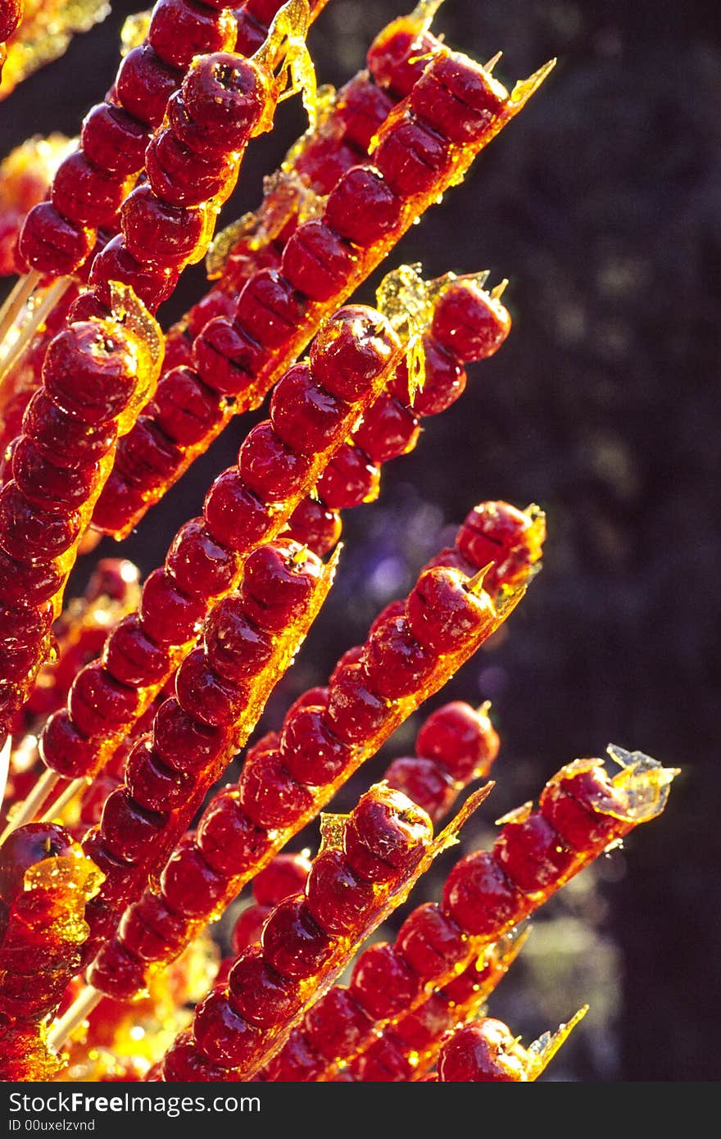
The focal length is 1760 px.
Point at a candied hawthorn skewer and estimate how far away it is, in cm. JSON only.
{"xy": [225, 537], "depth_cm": 55.5}
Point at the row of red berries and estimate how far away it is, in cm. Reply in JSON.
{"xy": [310, 276], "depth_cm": 56.5}
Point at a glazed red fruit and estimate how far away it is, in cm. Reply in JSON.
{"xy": [90, 371], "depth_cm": 47.9}
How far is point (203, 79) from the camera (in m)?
0.50
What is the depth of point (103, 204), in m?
0.59
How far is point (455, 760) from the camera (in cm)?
69.5
